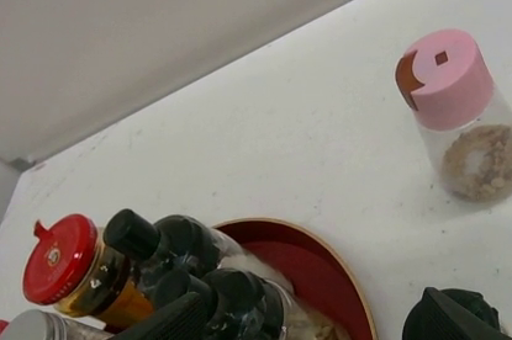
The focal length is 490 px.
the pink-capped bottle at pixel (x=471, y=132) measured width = 5.0 cm
